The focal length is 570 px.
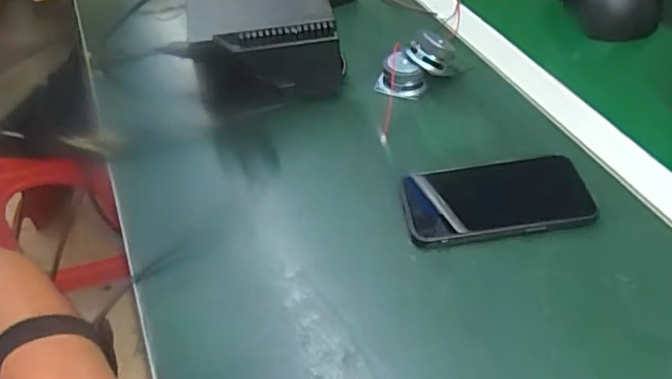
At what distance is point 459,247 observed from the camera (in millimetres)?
444

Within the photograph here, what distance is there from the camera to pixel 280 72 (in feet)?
1.824

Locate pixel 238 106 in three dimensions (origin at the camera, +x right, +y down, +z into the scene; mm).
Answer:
(-98, -83, 571)

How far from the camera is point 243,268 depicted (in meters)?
0.449

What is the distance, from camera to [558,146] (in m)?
0.491

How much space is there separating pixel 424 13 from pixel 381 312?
1.311 ft

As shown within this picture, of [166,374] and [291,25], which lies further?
[291,25]

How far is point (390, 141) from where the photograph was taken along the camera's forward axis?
533mm

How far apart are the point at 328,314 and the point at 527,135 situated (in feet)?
0.787

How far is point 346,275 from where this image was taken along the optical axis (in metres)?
0.439

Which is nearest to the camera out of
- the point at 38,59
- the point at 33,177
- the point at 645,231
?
the point at 645,231

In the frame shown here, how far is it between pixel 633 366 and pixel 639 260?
0.275 ft

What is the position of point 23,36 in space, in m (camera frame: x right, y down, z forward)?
(-0.522, -0.256, 0.938)

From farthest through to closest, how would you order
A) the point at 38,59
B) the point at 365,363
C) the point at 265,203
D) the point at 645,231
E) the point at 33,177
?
the point at 33,177 > the point at 38,59 > the point at 265,203 > the point at 645,231 > the point at 365,363

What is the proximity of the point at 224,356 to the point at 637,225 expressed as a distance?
1.056ft

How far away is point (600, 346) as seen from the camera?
1.233 feet

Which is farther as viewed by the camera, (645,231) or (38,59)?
(38,59)

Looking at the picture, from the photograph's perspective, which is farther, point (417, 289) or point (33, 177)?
point (33, 177)

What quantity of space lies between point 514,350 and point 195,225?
10.87 inches

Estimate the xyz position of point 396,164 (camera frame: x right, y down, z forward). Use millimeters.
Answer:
(54, -23, 512)

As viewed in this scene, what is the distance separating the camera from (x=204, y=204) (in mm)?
512

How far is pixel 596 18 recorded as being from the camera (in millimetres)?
627

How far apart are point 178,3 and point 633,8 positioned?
54.9 centimetres
